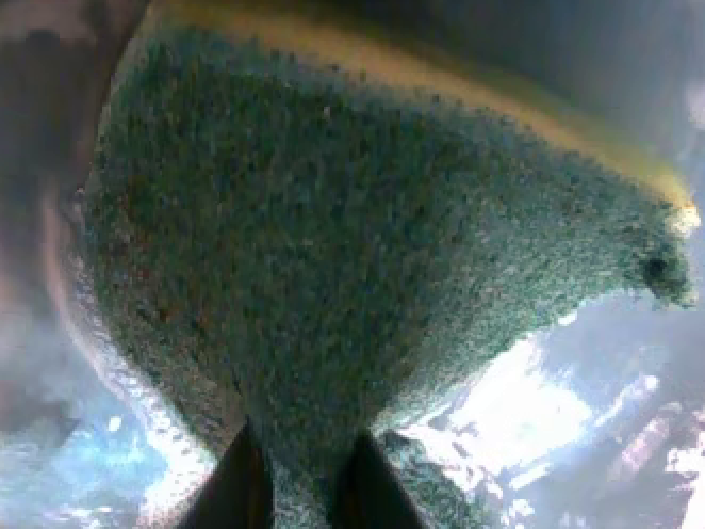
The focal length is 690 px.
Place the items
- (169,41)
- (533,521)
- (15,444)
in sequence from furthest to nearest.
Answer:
(533,521), (15,444), (169,41)

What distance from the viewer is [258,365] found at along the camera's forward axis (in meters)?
0.086

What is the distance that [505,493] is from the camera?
12.2 cm

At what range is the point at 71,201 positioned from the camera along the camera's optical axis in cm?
8.3

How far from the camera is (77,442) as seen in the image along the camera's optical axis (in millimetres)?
102

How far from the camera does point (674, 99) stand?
9.1 cm

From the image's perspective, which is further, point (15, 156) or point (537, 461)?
point (537, 461)

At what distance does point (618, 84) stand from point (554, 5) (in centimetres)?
1.4

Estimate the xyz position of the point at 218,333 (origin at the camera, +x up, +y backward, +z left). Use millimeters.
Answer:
(-9, -87, 17)

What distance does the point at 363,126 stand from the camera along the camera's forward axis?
0.258 feet

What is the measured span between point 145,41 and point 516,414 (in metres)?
0.079

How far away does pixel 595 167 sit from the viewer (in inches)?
3.44

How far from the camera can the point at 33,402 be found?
0.319ft

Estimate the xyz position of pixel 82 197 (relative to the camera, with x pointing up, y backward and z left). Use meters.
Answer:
(0.008, -0.083, 0.034)

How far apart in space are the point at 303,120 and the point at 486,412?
59 mm

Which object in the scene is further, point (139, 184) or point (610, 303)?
point (610, 303)

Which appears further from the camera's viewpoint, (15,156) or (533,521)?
(533,521)

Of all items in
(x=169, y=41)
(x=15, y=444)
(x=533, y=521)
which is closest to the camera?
(x=169, y=41)

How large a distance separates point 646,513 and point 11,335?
111mm

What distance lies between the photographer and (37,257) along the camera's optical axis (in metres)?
0.086

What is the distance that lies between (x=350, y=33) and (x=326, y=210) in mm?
21

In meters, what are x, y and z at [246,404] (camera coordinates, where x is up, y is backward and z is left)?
(-0.017, -0.088, 0.014)

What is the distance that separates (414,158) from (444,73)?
0.011 meters
